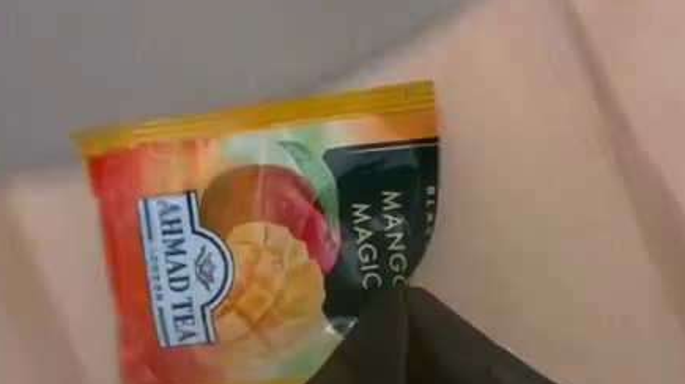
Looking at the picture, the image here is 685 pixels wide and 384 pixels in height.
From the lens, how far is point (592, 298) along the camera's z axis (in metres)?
0.11

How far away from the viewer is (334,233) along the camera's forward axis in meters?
0.11

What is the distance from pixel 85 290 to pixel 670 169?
0.14 metres

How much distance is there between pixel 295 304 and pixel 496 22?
0.247 feet

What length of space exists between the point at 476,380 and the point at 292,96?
0.07 m

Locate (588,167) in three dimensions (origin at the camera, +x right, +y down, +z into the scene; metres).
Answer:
(0.053, -0.005, 0.109)

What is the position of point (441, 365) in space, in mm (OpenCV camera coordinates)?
(14, 25, 71)

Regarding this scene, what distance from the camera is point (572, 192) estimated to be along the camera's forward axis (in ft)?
0.36

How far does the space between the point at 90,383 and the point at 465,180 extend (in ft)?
0.33

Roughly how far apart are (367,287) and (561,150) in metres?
0.05

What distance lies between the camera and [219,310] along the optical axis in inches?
4.32

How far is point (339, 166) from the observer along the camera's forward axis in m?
0.11

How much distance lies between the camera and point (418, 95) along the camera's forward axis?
109 millimetres

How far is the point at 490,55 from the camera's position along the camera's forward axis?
0.11m

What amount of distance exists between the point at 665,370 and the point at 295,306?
8.1 centimetres

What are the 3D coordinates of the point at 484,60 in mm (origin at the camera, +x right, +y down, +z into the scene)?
(31, -29, 113)

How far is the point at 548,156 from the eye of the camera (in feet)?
0.36

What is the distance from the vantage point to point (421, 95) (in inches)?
4.27
